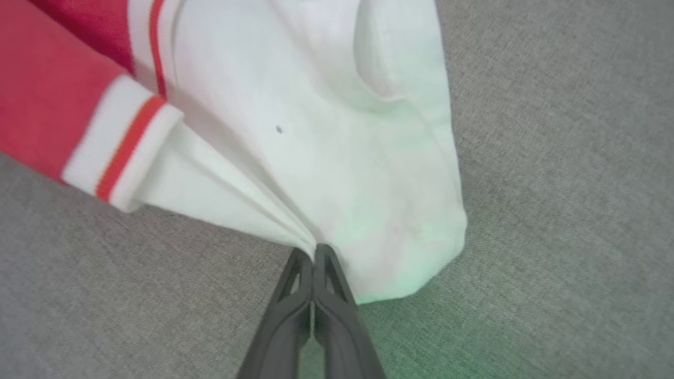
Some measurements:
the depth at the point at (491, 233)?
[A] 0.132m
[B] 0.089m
[A] 0.132m
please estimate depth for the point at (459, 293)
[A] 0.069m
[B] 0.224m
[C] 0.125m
[C] 0.125m
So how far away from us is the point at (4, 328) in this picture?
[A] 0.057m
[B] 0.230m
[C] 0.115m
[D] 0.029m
[C] 0.115m
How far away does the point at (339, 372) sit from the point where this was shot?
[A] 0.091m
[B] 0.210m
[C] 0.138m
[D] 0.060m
[D] 0.060m
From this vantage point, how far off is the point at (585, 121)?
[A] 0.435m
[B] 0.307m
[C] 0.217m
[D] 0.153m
[D] 0.153m
